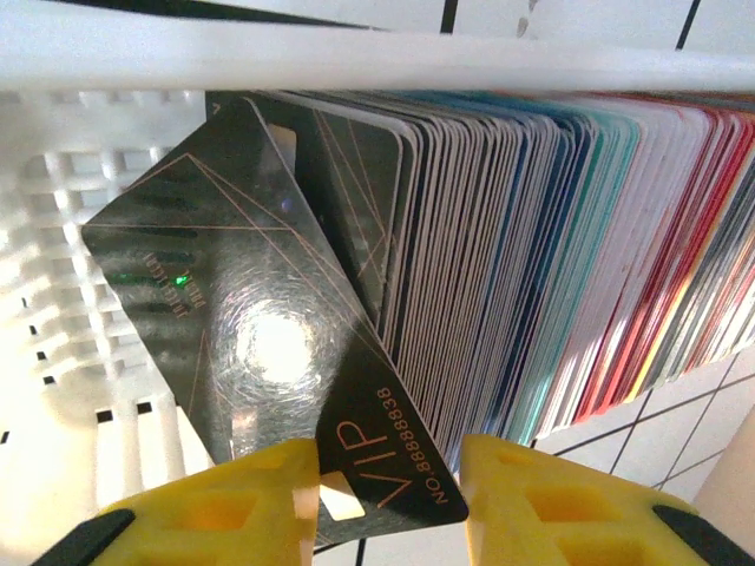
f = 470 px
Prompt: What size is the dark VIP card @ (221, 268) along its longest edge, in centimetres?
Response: 8.1 centimetres.

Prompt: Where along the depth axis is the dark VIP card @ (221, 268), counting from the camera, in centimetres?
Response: Roughly 8.4 centimetres.

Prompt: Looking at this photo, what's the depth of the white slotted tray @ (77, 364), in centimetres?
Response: Approximately 11.3 centimetres.

